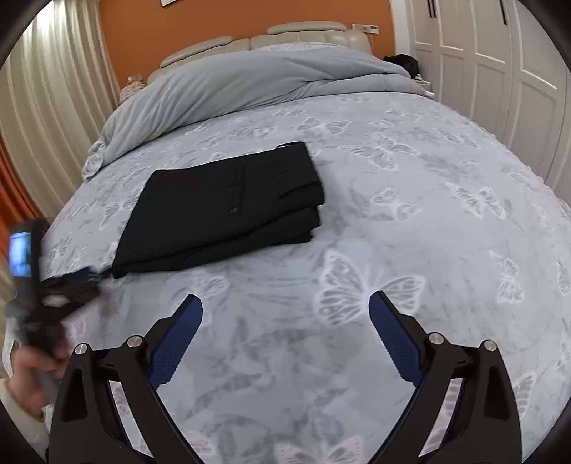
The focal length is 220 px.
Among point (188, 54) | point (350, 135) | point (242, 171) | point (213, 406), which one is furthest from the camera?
point (188, 54)

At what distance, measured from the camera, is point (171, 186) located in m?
0.357

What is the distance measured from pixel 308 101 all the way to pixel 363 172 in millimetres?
569

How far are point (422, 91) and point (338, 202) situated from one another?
993 mm

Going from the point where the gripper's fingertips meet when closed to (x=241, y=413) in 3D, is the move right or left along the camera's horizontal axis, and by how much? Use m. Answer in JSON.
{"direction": "left", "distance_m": 0.038}

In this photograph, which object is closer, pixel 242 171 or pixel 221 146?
pixel 242 171

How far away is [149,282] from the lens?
0.253m

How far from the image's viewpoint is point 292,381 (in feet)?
0.516

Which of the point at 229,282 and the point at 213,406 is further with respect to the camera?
the point at 229,282

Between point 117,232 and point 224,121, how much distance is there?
1.825ft

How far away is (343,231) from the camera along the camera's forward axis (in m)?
0.264

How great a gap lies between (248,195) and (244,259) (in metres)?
0.089

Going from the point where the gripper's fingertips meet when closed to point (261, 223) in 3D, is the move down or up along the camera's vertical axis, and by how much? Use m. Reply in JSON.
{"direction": "up", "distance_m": 0.047}

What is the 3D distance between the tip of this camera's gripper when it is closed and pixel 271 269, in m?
0.115

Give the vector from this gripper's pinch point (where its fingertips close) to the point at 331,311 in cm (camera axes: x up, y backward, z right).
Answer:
(-3.9, -6.9, 4.4)

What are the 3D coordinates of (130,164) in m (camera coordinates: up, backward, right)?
(0.254, -0.644, -0.573)

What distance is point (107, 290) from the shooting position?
0.834 ft

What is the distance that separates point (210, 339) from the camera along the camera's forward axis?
19.4cm

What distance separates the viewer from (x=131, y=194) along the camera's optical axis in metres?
0.458

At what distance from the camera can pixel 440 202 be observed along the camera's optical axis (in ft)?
0.880

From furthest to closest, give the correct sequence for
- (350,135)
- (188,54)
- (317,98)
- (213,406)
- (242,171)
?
(188,54) → (317,98) → (350,135) → (242,171) → (213,406)

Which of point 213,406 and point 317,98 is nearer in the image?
point 213,406

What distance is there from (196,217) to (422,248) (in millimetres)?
291

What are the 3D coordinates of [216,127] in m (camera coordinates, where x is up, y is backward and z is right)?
(0.366, -0.676, -0.236)

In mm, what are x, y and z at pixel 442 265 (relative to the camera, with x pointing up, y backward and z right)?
(-38, -203, 182)

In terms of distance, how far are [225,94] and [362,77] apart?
24.16 inches

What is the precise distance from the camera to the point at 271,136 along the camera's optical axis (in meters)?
0.513
